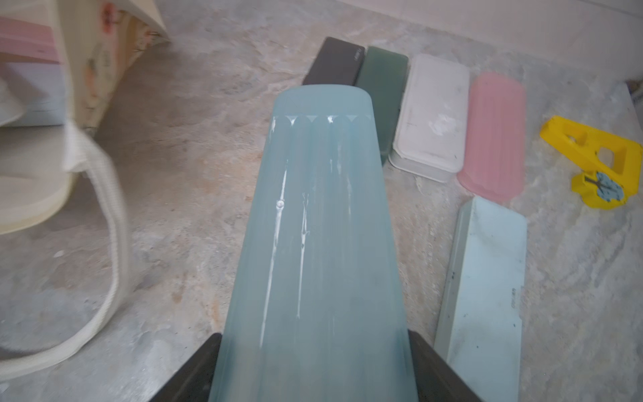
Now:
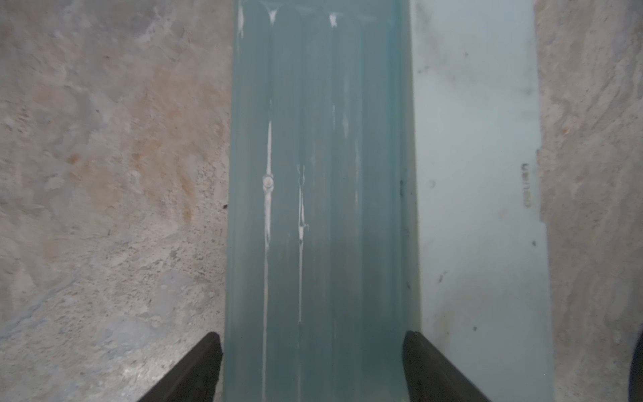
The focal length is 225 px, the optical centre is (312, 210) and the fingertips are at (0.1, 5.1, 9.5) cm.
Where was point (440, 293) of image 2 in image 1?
[463, 321]
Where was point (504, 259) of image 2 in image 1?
[497, 324]
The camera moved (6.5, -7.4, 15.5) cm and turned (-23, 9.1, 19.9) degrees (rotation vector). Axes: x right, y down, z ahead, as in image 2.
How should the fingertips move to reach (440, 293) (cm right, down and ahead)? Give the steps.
In image 1: (463, 321)
Lens distortion: small, but non-square pixels can throw off triangulation
Depth by eye ≈ 10.0 cm
Right of the camera ≈ 5.7 cm
Down from the camera ≈ 3.4 cm
Offset = (right, down, depth) - fingertips = (5.7, 3.4, 10.0) - (0.1, 5.1, 9.5) = (5.6, -1.7, 0.5) cm
Between the fingers? no
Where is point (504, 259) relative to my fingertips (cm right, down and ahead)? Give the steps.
In image 1: (497, 324)
Lens distortion: small, but non-square pixels can throw off triangulation
Depth by eye ≈ 10.4 cm
Right of the camera ≈ 8.9 cm
Down from the camera ≈ 2.1 cm
Offset = (right, down, depth) - fingertips = (8.9, 2.1, 10.4) - (0.1, 5.1, 9.5) = (8.8, -3.0, 0.9) cm
Between the fingers? no
